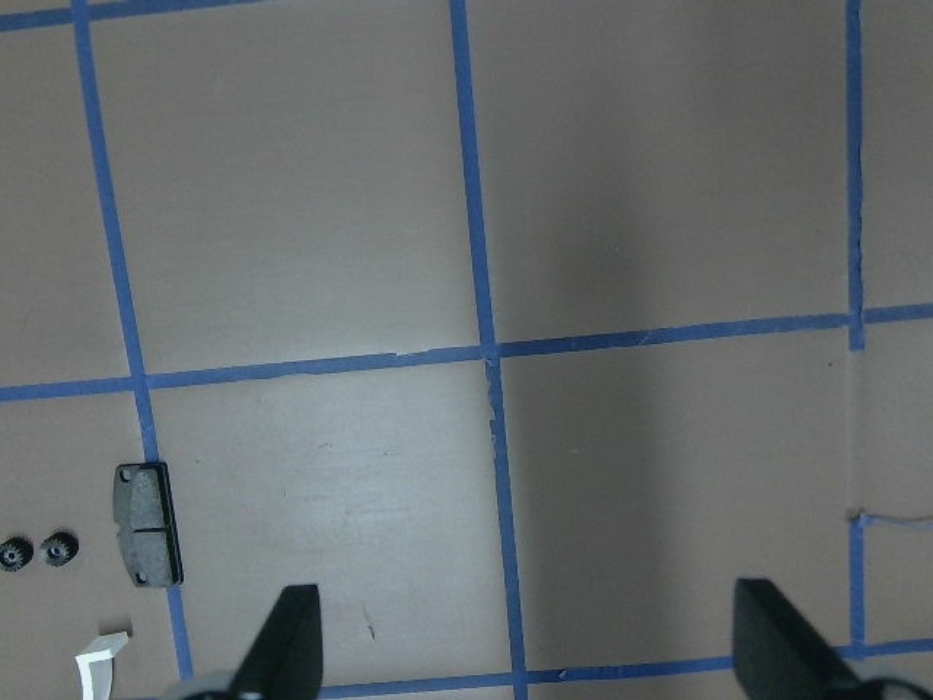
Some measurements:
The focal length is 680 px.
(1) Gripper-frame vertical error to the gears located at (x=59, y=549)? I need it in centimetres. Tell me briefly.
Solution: You'd move 11.6 centimetres down.
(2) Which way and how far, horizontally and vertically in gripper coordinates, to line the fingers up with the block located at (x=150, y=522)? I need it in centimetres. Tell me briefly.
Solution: It's 23.4 centimetres left and 9.3 centimetres down.
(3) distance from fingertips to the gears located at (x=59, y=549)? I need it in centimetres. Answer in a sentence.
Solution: The gap from the gripper tips to the gears located at (x=59, y=549) is around 44.5 centimetres.
